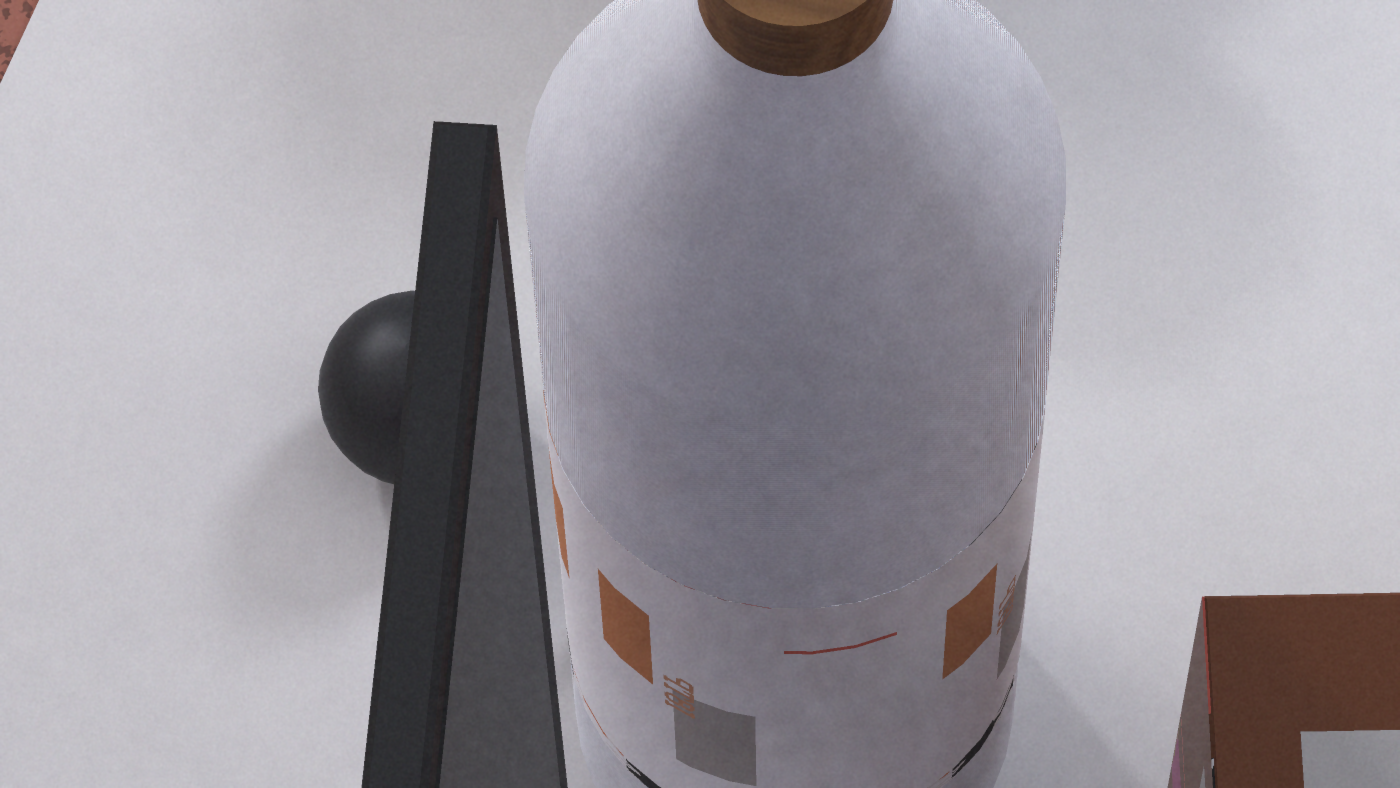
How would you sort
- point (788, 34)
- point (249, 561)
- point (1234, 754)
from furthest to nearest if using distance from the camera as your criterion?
point (249, 561), point (1234, 754), point (788, 34)

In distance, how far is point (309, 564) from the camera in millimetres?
1105

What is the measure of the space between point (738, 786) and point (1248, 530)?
0.145 metres

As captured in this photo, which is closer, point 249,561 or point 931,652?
point 931,652

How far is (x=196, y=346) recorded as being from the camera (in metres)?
1.125

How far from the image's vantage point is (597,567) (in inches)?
37.79

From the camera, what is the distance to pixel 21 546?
1107mm

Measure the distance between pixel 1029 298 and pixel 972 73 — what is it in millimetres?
40

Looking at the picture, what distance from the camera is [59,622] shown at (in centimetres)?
110.0

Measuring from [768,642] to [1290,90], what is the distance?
0.254 meters

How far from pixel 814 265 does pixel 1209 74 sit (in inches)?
12.69

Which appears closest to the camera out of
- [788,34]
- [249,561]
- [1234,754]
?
[788,34]

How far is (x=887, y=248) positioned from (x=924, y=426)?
0.138 feet

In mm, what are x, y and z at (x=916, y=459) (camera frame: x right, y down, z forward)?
(35, 11, 885)

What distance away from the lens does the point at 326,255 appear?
1.134 m

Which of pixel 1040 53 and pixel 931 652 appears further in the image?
pixel 1040 53

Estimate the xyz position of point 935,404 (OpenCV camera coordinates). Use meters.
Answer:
(0.038, 0.002, 0.869)

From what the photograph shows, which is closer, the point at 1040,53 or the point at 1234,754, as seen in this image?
the point at 1234,754

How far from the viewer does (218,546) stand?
1107 millimetres

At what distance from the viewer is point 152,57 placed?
115.4 centimetres

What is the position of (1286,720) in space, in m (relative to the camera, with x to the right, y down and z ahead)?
(0.103, 0.057, 0.951)

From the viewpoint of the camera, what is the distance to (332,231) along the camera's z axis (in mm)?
1136

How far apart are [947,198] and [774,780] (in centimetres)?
19.3
